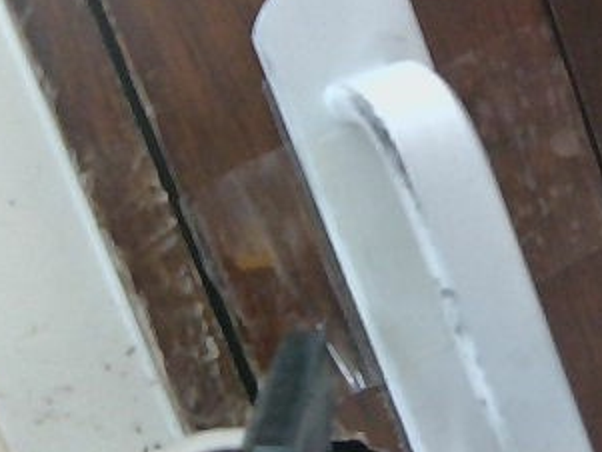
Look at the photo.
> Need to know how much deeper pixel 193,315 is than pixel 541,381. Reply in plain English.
Pixel 193,315 is farther by 2.3 cm.
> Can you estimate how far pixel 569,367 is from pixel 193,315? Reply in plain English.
Roughly 7.4 cm in a straight line.
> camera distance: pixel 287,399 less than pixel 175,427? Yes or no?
yes
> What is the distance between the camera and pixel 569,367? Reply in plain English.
Close to 18.4 cm.
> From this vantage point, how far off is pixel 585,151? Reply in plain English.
Roughly 17.9 cm.
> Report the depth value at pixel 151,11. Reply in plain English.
I'd say 16.1 cm.
